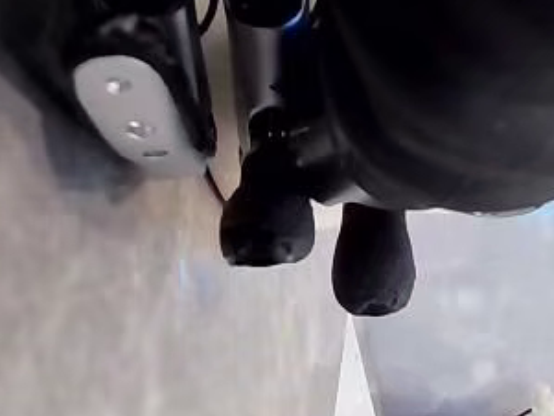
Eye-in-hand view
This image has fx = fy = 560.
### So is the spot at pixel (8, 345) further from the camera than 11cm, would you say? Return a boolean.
false

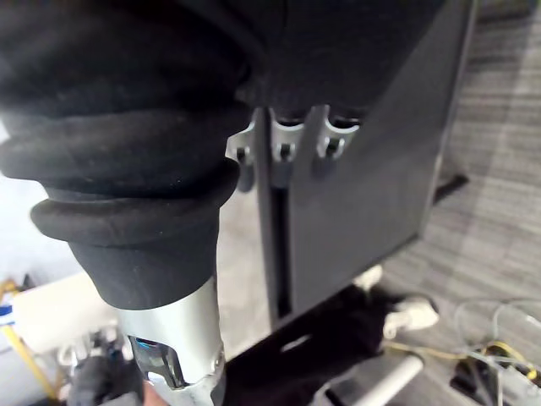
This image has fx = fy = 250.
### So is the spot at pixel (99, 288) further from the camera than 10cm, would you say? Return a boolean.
false

